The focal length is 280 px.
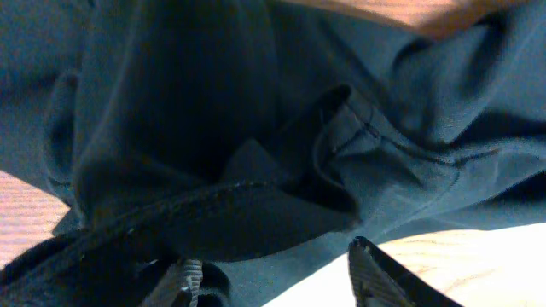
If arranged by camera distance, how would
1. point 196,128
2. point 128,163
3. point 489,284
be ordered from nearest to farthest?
point 128,163
point 196,128
point 489,284

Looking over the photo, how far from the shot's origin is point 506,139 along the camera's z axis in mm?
148

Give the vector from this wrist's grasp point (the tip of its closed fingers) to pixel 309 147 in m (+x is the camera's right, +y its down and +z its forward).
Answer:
(0.018, -0.037, 0.042)

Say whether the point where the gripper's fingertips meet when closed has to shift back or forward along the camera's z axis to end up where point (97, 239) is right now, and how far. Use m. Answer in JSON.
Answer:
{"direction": "back", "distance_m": 0.019}

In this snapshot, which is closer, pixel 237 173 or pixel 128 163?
pixel 128 163

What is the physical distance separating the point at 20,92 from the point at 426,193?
20.5 cm

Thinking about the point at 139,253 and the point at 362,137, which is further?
the point at 362,137

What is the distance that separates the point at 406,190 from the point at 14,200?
0.707ft

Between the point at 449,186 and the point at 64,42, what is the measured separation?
199mm

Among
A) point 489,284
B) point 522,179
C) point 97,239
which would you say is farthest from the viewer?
point 489,284

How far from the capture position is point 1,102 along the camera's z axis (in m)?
0.133

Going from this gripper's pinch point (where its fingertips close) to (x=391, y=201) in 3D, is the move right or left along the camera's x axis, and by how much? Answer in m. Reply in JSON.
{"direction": "right", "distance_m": 0.059}

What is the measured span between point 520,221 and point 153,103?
0.734 feet

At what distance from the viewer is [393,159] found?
5.39 inches

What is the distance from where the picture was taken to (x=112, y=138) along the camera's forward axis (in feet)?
0.373

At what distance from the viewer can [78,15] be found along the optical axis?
126 mm

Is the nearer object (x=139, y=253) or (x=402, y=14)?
(x=139, y=253)

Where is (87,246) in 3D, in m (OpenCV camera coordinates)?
(-0.051, 0.025, 0.075)

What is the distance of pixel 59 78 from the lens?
13.3 centimetres

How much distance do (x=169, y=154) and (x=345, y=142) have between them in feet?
0.277

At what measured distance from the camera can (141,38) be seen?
0.381 ft

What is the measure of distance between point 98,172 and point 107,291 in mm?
50

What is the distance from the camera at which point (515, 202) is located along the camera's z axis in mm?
167

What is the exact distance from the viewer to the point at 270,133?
0.148 m

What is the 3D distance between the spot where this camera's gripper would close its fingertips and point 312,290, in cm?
13.3

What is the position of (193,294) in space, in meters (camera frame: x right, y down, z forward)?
(-0.027, 0.046, 0.090)

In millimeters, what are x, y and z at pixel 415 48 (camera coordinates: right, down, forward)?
(74, -55, 143)
